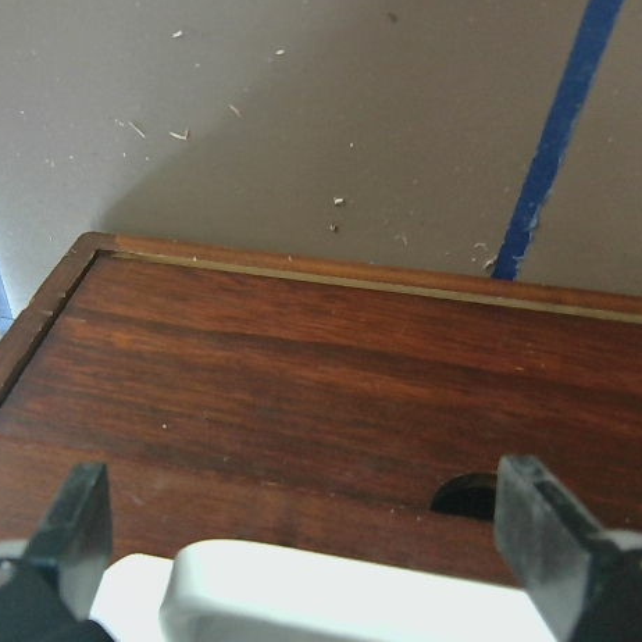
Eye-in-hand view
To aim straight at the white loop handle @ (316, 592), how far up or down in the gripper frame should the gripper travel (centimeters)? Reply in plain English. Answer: On the wrist cam picture, the white loop handle @ (316, 592) is away from where the fingers aim, vertically, by 3.7 cm down.
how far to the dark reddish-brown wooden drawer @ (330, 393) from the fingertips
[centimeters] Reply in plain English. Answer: Measured at the fingertips, my distance to the dark reddish-brown wooden drawer @ (330, 393) is 6.6 cm.
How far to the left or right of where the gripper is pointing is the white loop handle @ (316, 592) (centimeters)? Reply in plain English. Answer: The left/right gap between the gripper fingers and the white loop handle @ (316, 592) measures 0.4 cm to the right.
